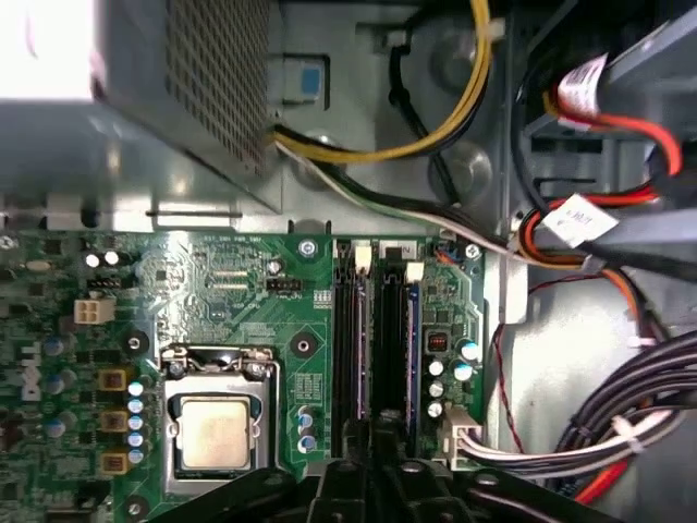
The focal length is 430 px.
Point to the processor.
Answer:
(216,433)

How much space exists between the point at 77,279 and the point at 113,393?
2.10 inches

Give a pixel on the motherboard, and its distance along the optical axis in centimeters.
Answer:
[218,284], 19.2 centimeters

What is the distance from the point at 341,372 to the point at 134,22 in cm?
15.4

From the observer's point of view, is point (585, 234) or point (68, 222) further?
point (68, 222)

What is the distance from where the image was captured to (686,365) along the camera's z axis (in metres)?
0.14

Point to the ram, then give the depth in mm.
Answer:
(412, 338), 173 mm

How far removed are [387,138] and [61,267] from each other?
0.519ft

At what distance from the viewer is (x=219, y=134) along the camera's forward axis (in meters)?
0.10

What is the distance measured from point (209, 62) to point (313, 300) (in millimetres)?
118

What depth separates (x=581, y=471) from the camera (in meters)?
0.14

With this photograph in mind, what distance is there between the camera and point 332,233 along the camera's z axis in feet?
0.66

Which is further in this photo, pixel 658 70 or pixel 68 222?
pixel 68 222

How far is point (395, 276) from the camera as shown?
0.589ft

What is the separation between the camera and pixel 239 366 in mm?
189

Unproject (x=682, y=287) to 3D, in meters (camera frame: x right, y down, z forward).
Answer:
(0.118, 0.007, 0.150)

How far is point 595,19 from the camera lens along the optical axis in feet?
0.46

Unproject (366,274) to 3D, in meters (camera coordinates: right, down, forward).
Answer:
(0.008, 0.003, 0.180)

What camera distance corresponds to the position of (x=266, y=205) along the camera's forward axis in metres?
0.16
